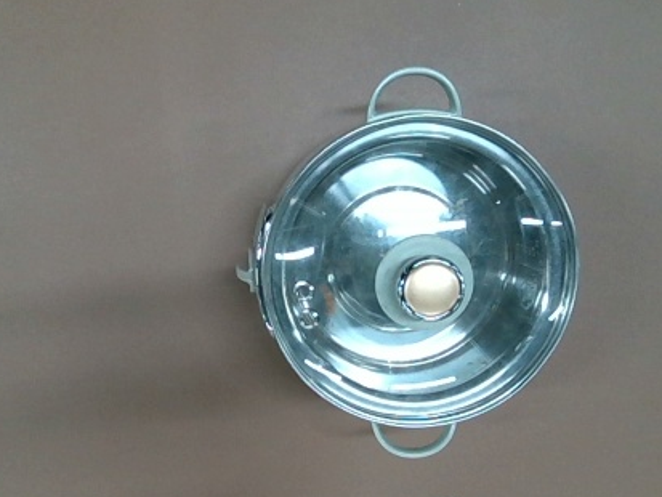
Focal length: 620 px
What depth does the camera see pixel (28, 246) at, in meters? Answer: 0.593 m
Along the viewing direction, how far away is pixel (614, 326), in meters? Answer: 0.624 m
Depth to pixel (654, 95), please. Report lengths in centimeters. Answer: 60.2 cm
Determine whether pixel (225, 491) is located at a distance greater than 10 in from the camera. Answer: yes
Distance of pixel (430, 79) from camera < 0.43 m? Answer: no
